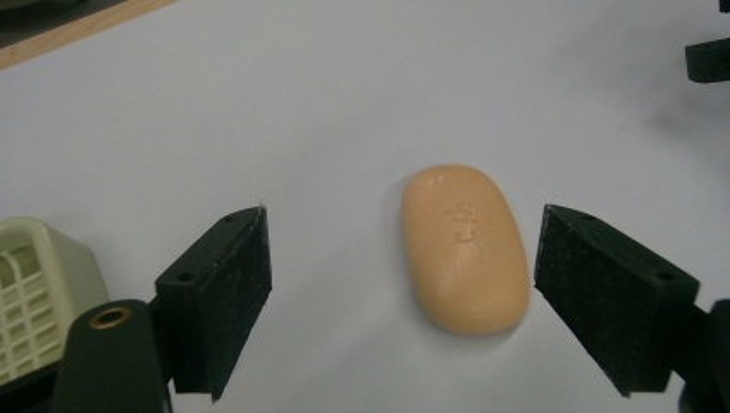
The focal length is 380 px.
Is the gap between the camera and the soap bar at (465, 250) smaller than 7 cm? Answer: Nope
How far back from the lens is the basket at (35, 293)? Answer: 17 cm
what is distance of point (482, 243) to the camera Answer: 18 cm
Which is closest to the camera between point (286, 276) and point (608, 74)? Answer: Point (286, 276)
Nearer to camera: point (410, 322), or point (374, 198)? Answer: Point (410, 322)
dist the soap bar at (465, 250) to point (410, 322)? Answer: 4 cm
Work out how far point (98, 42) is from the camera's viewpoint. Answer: 30 cm
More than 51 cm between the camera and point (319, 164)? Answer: Nope
